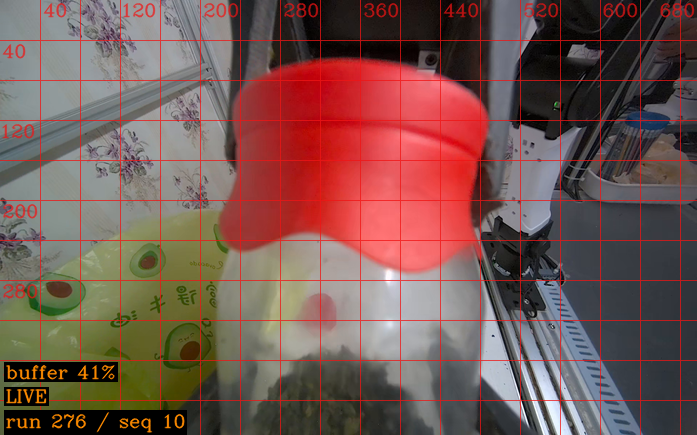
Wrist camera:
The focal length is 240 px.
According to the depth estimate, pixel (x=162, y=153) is 59.5 centimeters from the camera.
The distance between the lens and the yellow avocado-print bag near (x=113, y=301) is 29.5 centimeters.
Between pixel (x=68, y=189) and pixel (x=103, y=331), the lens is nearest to pixel (x=103, y=331).
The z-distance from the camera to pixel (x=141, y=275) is 31.3 centimeters.
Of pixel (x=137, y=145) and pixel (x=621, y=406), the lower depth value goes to pixel (x=621, y=406).
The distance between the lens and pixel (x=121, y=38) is 50.2 centimeters.
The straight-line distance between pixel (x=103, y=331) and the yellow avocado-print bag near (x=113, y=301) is 3.2 centimeters.
